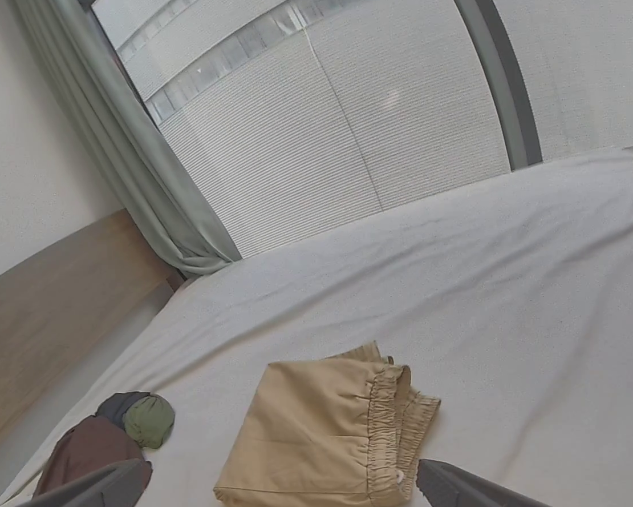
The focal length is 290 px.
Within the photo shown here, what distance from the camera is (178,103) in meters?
1.208

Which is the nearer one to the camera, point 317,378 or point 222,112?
point 317,378

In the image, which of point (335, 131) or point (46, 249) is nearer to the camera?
point (46, 249)

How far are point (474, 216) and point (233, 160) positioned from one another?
3.231 ft

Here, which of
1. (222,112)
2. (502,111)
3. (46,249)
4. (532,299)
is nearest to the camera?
(532,299)

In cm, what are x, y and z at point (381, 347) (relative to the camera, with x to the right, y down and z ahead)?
(10.4, 14.3, 44.6)

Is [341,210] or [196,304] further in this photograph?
[341,210]

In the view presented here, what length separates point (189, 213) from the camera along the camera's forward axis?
124.9cm

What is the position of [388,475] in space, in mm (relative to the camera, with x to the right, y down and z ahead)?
(70, 191, 213)

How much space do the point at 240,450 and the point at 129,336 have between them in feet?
3.370

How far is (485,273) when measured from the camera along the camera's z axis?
1.685 feet

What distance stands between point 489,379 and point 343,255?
59.3 cm

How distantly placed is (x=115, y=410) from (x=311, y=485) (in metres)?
0.489

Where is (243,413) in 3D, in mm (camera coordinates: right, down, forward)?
(-115, 254, 419)

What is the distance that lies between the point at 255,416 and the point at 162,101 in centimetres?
141.0

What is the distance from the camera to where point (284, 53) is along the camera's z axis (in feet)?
3.609

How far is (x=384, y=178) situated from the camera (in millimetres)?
1233

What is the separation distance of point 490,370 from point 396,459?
0.167 m

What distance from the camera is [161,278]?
1283 mm

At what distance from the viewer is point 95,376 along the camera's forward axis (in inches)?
32.87

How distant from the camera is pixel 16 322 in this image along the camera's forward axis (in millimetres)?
628

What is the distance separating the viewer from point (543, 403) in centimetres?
25.2

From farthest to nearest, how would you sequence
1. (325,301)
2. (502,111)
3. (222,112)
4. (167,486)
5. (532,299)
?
(222,112) > (502,111) > (325,301) > (532,299) > (167,486)
